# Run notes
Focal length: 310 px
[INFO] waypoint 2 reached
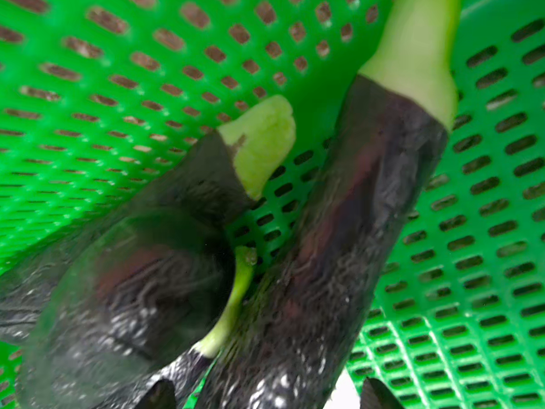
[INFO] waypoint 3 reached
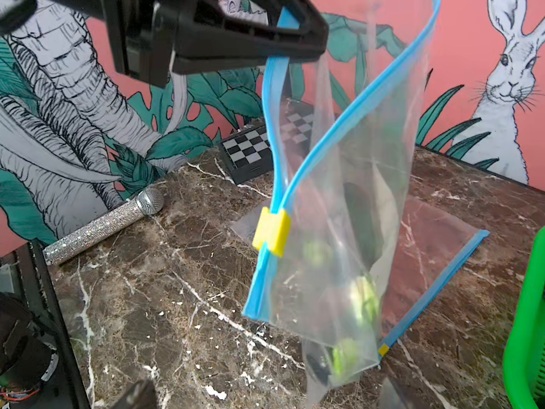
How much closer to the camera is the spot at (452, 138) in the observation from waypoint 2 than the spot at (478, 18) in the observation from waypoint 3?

0.399 m.

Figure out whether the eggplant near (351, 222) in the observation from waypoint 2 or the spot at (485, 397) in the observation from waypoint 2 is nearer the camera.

The eggplant near (351, 222) in the observation from waypoint 2.

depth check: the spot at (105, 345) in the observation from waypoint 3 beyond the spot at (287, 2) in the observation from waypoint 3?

Yes.

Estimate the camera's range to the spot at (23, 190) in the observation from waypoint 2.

About 0.095 m.

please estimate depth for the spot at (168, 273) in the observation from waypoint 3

About 0.519 m.

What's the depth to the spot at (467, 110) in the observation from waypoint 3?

About 0.574 m.

